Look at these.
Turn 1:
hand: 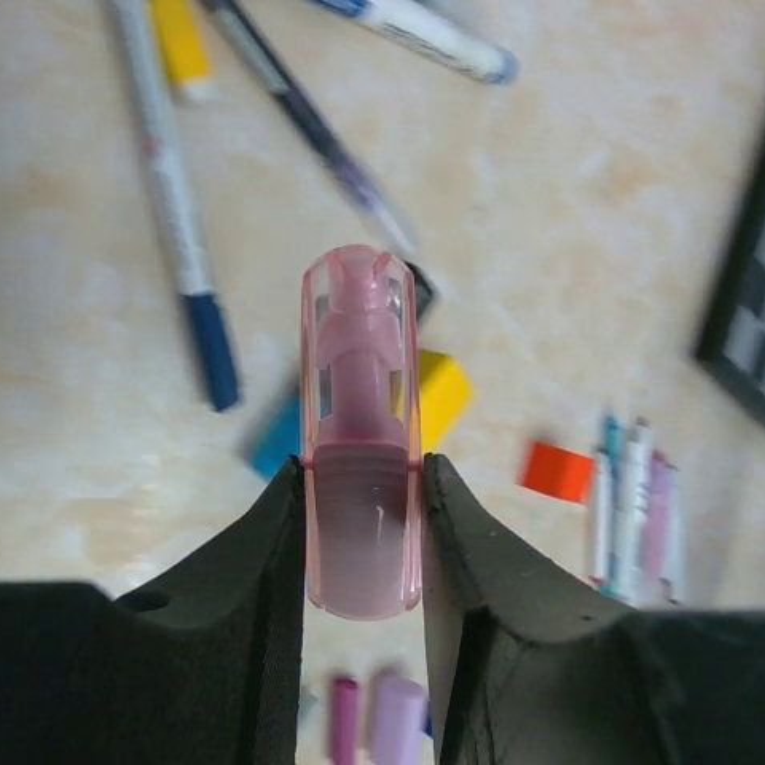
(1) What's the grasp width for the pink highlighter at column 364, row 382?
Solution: Roughly 0.9 inches.
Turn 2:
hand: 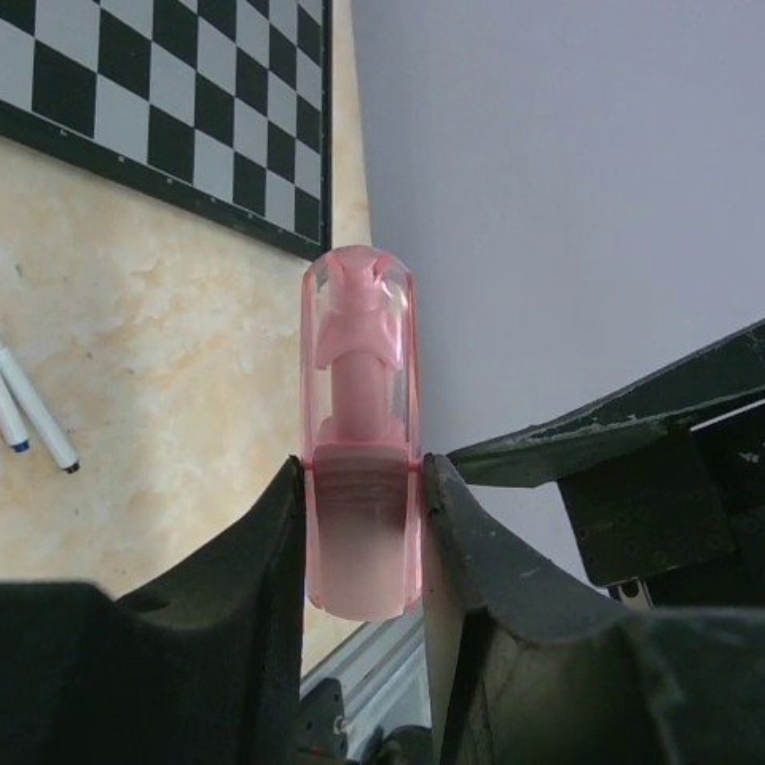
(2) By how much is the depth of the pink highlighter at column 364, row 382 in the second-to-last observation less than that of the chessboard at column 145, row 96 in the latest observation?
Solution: 9.7 inches.
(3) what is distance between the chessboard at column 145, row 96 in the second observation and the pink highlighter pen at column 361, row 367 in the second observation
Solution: Roughly 12.5 inches.
